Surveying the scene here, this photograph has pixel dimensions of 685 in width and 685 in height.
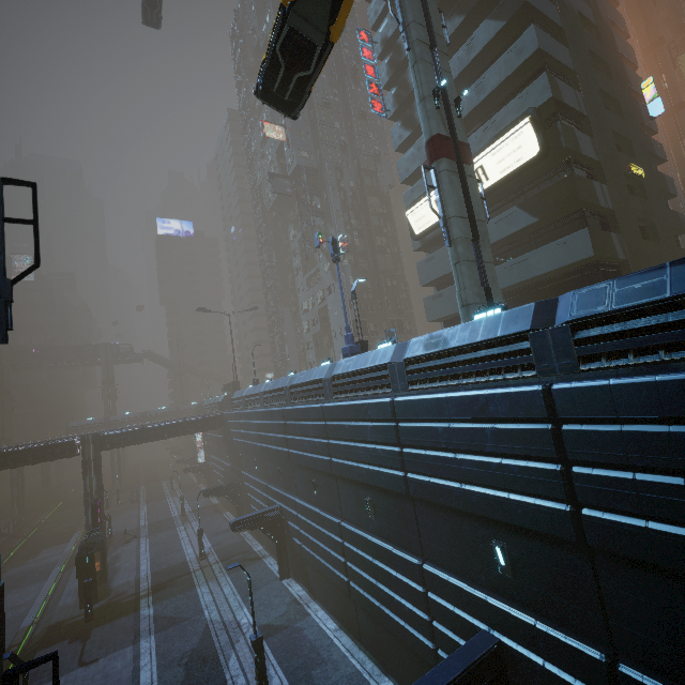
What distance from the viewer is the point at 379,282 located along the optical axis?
151 ft

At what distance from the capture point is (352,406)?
51.5 feet

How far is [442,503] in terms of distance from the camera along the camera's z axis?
37.1 feet

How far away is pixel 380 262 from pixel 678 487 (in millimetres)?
42654

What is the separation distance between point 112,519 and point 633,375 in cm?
5889

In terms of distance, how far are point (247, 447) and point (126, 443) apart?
13.9 meters

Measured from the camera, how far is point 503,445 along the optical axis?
9.26m

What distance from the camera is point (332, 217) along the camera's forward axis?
43.9 meters

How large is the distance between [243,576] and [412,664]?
647 inches

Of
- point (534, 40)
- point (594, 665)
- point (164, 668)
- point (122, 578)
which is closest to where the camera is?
point (594, 665)

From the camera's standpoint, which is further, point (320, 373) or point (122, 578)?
point (122, 578)

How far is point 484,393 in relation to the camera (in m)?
9.67

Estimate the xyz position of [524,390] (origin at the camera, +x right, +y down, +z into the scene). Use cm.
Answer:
(461, 120, 865)

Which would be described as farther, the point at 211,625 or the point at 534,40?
the point at 211,625

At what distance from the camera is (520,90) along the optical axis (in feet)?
68.8

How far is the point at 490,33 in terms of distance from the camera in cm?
2103

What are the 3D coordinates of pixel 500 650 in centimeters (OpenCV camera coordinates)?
(446, 870, 968)

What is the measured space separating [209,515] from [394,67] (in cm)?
5008

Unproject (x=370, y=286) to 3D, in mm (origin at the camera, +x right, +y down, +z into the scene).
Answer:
(3887, -7701, 46938)

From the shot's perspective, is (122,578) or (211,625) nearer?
(211,625)

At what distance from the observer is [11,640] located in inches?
945

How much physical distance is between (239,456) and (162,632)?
15742 mm

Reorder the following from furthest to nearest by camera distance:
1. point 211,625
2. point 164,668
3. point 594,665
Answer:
point 211,625
point 164,668
point 594,665
